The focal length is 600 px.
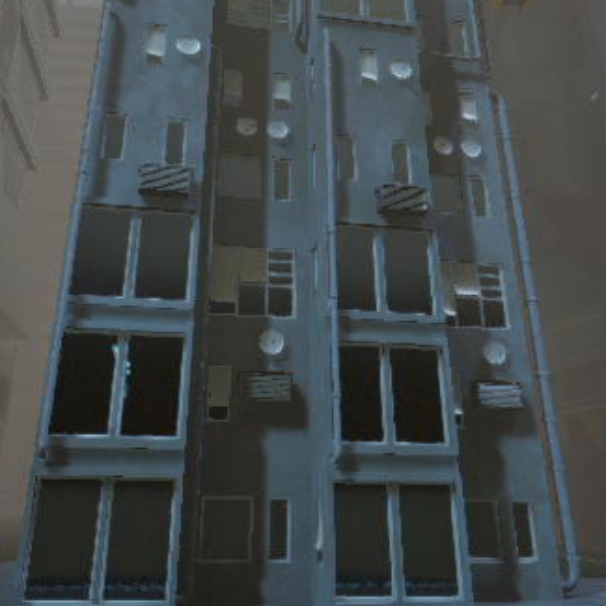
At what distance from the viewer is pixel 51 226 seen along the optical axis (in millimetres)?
76990

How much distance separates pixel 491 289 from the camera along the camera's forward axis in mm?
17154

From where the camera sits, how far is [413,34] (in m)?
17.2

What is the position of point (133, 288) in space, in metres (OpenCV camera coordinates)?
(-3.91, -0.39, 13.49)

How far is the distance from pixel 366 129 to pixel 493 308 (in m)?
6.09

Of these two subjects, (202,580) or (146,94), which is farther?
(146,94)

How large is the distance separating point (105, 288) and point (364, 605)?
28.0 ft

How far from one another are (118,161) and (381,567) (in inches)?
429

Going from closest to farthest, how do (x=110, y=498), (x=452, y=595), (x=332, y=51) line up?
(x=110, y=498)
(x=452, y=595)
(x=332, y=51)

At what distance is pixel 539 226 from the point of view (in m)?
33.3

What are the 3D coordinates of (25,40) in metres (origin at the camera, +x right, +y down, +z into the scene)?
(-18.15, -17.19, 36.54)

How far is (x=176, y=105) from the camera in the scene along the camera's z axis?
589 inches

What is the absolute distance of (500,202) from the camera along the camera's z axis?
17907 mm

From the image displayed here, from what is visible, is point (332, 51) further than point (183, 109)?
Yes

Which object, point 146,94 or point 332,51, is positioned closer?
point 146,94

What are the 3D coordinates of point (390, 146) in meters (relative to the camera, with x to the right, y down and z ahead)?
(2.35, -4.31, 16.01)

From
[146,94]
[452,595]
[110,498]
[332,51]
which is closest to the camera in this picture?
[110,498]

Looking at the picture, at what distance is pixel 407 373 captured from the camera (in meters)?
14.3

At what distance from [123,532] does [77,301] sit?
486 centimetres

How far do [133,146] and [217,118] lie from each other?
288 centimetres

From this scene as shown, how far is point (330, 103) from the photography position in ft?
50.9

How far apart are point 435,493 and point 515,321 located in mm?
5668

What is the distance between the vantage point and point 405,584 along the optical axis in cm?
1303
